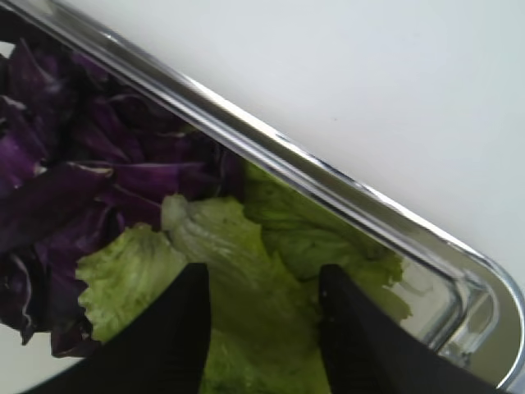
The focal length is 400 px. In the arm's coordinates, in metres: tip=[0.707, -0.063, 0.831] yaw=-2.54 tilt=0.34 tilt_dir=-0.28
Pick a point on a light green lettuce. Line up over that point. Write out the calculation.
Light green lettuce: pixel (247, 245)
Where the gripper would land: (265, 292)
Error right in the image: about -0.006 m
Error up in the image: about 0.014 m
Image right, in the arm's axes = (cos(yaw), sin(yaw)) = (cos(-2.54), sin(-2.54)) = (-0.824, -0.566)
Image up, in the arm's axes = (-sin(yaw), cos(yaw)) = (0.566, -0.824)
Move = error right * image right + error up * image up = -0.006 * (-0.824, -0.566) + 0.014 * (0.566, -0.824) = (0.013, -0.008) m
Goal = tip + move = (0.707, -0.063) + (0.013, -0.008) = (0.720, -0.071) m
Length of the move = sqrt(0.013^2 + (-0.008)^2) = 0.015 m
Already lined up (within 0.02 m)? 0.015 < 0.02, so yes
